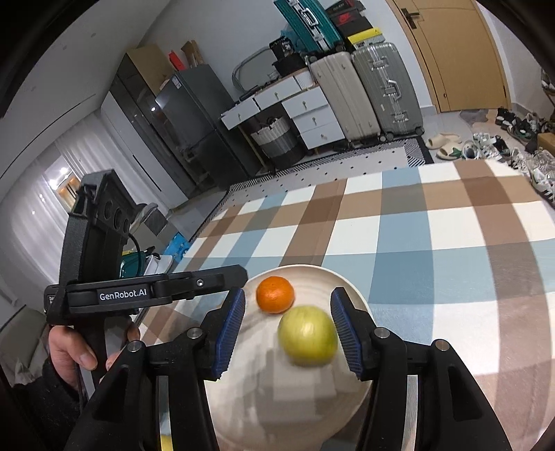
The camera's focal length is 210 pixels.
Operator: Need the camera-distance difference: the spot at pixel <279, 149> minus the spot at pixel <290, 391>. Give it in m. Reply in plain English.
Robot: Depth-wise, the spot at pixel <279, 149> exceeds the spot at pixel <290, 391> by 1.64 meters.
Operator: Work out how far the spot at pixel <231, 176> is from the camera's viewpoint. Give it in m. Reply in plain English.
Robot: The camera is separated from the spot at pixel <231, 176> by 2.15 meters.
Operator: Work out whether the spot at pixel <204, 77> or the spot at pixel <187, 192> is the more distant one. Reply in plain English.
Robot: Out of the spot at pixel <204, 77> and the spot at pixel <187, 192>, the one further from the camera is the spot at pixel <187, 192>.
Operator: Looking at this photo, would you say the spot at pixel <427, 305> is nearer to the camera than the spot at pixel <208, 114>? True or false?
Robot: True
